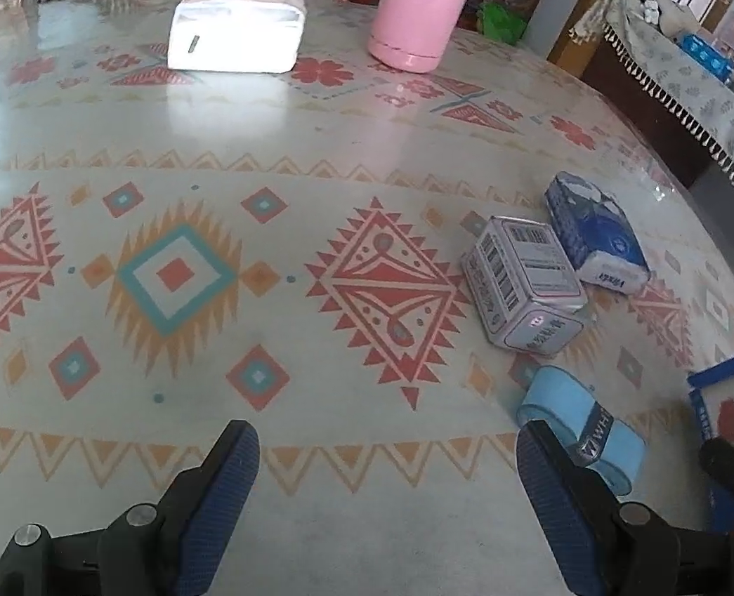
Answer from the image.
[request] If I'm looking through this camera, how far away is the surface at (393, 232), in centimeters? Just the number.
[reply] 21.1
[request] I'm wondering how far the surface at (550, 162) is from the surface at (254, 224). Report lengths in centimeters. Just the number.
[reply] 24.0
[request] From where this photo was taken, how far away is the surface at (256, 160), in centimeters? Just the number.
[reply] 22.0
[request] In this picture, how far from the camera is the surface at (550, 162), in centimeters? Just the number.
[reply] 30.9
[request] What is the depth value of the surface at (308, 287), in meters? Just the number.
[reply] 0.179
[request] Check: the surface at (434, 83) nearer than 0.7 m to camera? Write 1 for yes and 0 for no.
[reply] 1
